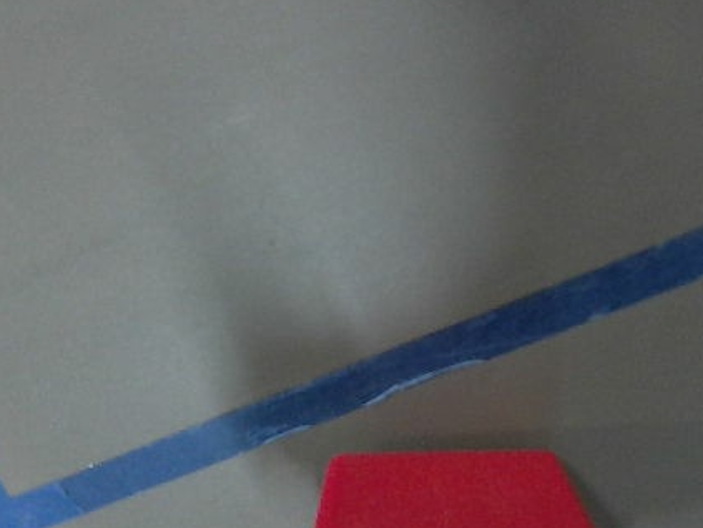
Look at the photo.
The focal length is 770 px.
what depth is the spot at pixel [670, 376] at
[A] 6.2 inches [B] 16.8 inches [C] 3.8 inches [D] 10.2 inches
A
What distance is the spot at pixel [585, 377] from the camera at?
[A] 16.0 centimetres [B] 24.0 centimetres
A
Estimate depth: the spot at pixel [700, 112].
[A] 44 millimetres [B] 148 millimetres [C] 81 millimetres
B
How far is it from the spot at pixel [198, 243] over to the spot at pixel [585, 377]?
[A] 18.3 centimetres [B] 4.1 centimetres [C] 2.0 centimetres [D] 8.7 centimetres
D
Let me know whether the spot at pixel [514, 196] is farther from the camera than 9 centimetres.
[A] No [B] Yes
B
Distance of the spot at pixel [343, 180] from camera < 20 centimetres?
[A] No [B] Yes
B
